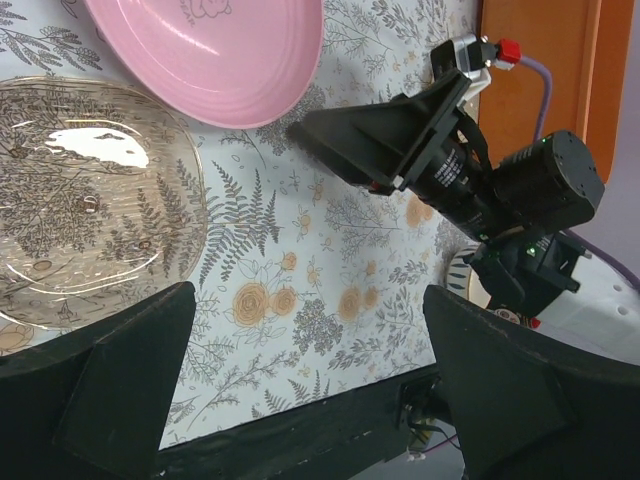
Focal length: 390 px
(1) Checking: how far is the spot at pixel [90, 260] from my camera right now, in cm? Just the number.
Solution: 25.3
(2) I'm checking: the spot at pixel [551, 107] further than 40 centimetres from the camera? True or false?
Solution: True.
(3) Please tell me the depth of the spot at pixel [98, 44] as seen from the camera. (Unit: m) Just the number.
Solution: 0.241
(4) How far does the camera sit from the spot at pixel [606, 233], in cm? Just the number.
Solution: 72.7
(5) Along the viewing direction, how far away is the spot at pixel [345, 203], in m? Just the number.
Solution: 0.434
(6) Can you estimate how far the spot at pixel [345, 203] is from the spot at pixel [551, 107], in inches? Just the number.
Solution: 13.2
